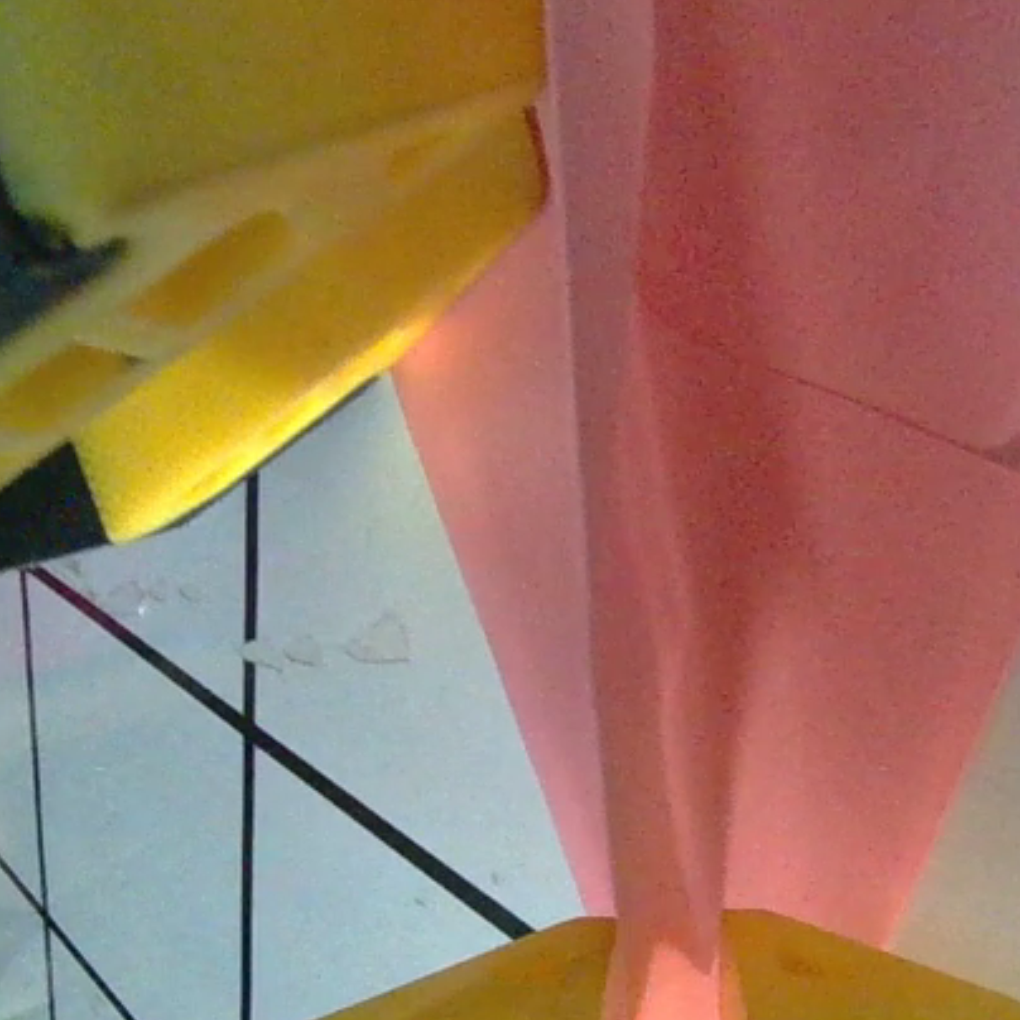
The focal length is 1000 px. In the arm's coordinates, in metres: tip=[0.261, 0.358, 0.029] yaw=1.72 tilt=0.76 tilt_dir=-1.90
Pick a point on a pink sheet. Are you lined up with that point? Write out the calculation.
Pink sheet: at (700, 417)
Going straight down, the gripper lands at: (759, 910)
Error right in the picture: about -0.004 m
Error up in the picture: about 0.051 m
Picture right, in the arm's axes = (cos(yaw), sin(yaw)) = (cos(1.72), sin(1.72)) = (-0.149, 0.989)
Picture up, in the arm's axes = (-sin(yaw), cos(yaw)) = (-0.989, -0.149)
Move = error right * picture right + error up * picture up = -0.004 * (-0.149, 0.989) + 0.051 * (-0.989, -0.149) = (-0.050, -0.012) m
New position = tip + move = (0.261, 0.358) + (-0.050, -0.012) = (0.211, 0.346) m
Distance to move = sqrt((-0.050)^2 + (-0.012)^2) = 0.051 m
Lined up (within 0.02 m)? 0.051 >= 0.02, so no
